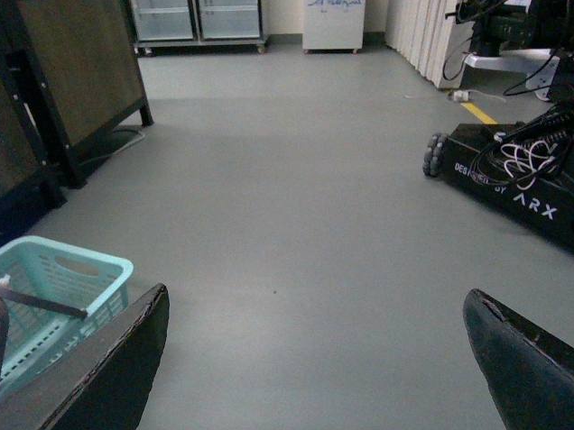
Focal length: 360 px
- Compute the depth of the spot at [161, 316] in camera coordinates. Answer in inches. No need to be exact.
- 4 inches
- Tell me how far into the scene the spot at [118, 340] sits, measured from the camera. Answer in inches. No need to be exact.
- 3 inches
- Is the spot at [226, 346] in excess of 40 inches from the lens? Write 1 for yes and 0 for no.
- 0
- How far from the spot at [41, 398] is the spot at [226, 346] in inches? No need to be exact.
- 28 inches
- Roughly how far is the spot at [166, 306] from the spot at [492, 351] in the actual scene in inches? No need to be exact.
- 3 inches
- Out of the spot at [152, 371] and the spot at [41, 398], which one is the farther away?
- The spot at [152, 371]
